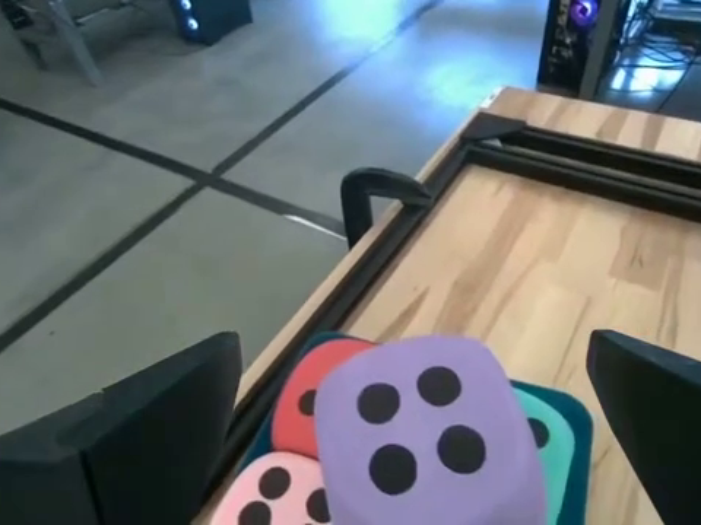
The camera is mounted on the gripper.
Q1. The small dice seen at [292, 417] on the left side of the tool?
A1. Yes

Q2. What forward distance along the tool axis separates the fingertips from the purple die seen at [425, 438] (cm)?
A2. 4.6 centimeters

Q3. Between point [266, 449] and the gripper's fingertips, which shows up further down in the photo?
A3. Point [266, 449]

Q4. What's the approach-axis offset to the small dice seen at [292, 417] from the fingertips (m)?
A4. 0.129 meters

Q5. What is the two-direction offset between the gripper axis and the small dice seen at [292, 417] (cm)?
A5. Left by 6.0 centimeters; down by 11.9 centimeters

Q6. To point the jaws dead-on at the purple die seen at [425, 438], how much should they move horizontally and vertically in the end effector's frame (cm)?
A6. Right by 0.7 centimeters; down by 6.4 centimeters

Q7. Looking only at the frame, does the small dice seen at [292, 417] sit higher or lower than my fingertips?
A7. Lower

